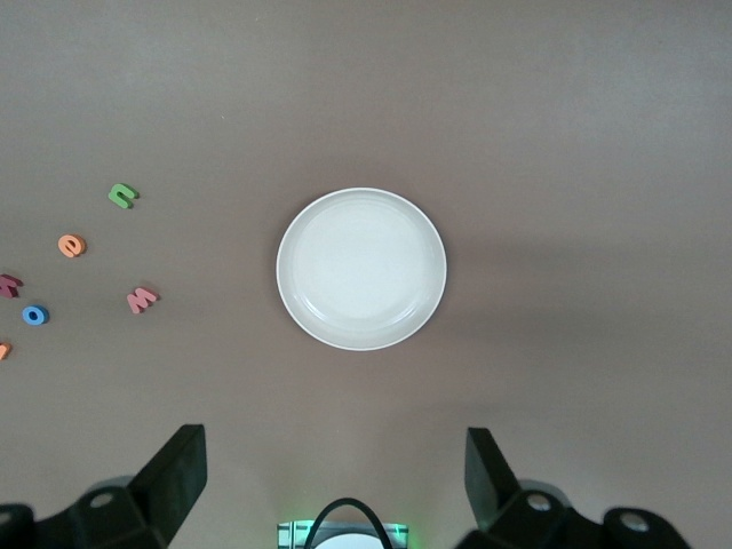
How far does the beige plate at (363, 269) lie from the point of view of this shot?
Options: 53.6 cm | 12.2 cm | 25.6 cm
53.6 cm
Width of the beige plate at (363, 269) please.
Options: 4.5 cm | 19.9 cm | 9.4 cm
19.9 cm
